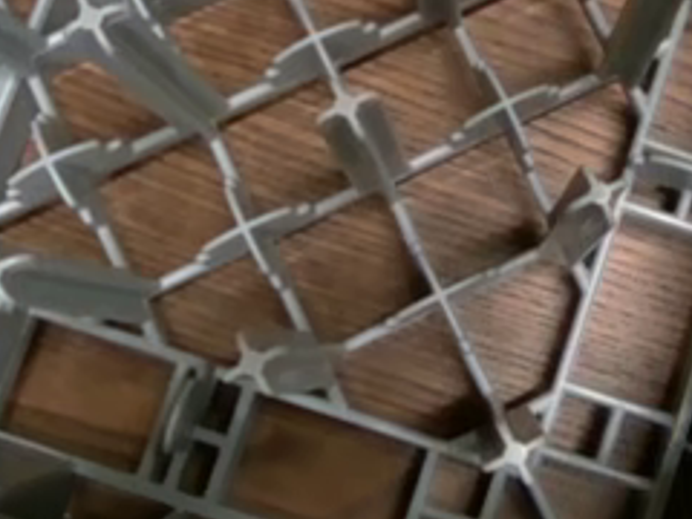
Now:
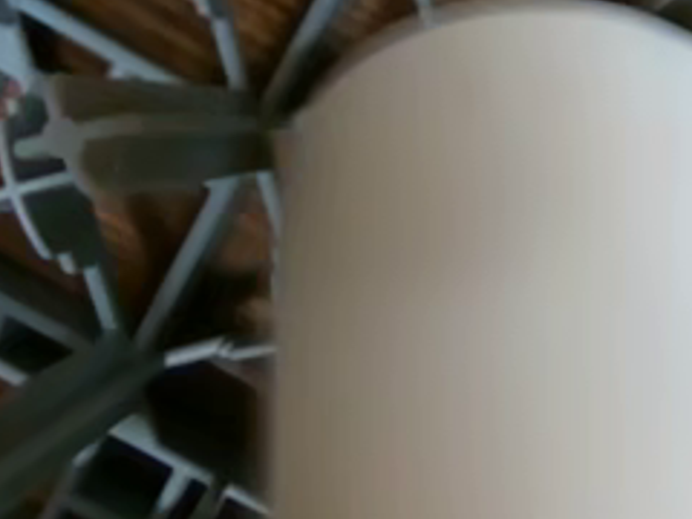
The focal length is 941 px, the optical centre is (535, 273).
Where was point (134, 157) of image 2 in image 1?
out of view
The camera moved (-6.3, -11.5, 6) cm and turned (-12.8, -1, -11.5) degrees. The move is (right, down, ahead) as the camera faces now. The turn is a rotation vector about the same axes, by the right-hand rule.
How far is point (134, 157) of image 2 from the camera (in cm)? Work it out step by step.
Match in image 1: out of view, so can't triangulate
Estimated depth: about 10.5 cm
